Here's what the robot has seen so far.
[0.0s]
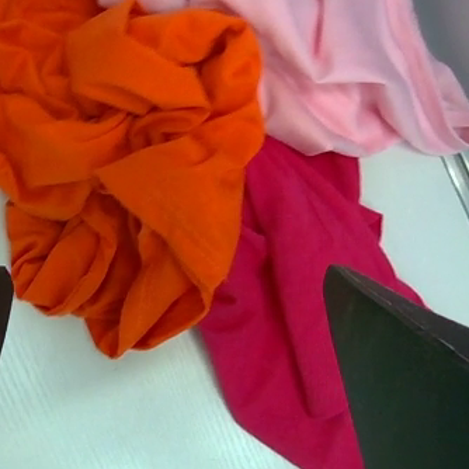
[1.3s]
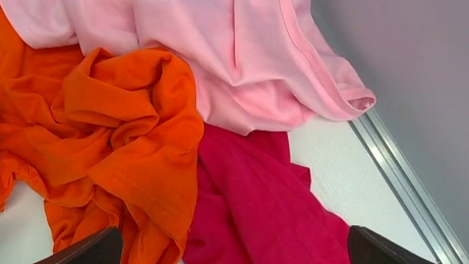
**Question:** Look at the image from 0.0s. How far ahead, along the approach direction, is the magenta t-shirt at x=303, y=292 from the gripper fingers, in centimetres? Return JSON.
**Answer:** {"answer_cm": 11.0}

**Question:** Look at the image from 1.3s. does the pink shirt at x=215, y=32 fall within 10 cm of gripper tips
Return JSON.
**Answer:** {"answer": false}

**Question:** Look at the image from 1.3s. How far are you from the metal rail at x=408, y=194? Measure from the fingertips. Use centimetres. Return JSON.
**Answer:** {"answer_cm": 38.0}

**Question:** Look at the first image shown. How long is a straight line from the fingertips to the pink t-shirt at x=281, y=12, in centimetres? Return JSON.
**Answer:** {"answer_cm": 22.5}

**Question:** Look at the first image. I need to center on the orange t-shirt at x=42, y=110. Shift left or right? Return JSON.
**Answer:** {"answer": "left"}

